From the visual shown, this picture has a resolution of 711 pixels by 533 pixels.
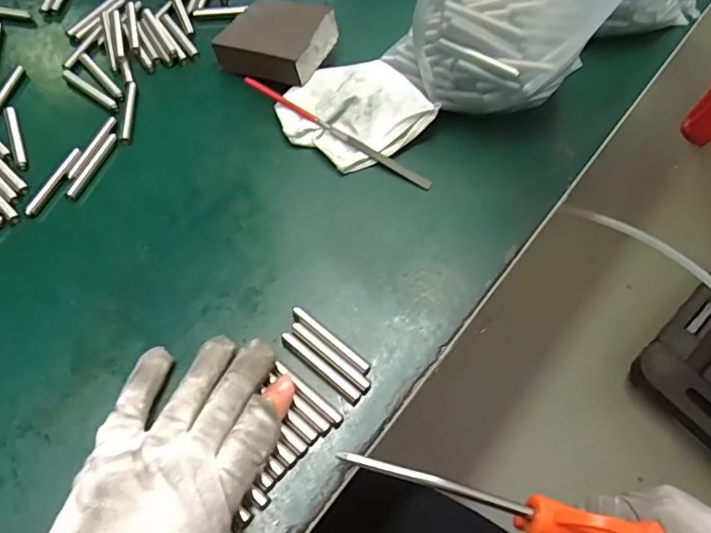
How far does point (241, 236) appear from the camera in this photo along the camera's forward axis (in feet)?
1.123

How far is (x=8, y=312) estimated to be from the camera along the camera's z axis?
309 mm

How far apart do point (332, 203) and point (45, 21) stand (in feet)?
1.024

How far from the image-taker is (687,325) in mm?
1087

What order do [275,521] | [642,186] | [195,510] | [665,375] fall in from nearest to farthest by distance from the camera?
[195,510] → [275,521] → [665,375] → [642,186]

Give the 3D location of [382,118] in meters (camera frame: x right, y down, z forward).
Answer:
(0.020, -0.110, 0.372)

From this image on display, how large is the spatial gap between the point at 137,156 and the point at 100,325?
0.437ft

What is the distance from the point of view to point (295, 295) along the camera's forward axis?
31.9 cm

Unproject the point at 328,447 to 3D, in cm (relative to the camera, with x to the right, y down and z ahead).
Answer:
(-1.5, 9.9, 27.6)

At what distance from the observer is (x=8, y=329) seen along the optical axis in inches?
11.95

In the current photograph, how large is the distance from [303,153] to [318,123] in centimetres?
2.6

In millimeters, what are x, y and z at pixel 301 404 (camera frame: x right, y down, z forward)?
(-30, 77, 281)

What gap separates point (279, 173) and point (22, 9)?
0.295 m

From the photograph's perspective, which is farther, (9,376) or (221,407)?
(9,376)

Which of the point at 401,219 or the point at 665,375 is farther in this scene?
the point at 665,375

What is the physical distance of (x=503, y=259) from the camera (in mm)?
339

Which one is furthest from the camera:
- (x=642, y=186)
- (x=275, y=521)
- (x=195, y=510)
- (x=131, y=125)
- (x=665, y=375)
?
(x=642, y=186)

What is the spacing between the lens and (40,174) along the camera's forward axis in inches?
13.97

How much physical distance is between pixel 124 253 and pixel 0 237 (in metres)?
0.082

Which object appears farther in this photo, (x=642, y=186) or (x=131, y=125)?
(x=642, y=186)

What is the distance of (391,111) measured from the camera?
37.3 centimetres

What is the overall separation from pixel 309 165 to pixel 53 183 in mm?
178

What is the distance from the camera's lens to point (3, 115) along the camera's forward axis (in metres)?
0.379
